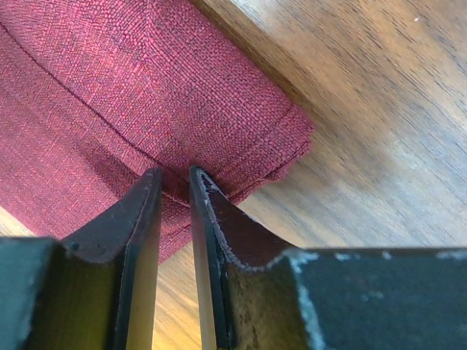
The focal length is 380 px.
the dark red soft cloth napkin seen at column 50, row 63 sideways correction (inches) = 2.0 to the left
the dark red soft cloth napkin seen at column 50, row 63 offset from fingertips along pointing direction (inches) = 1.5
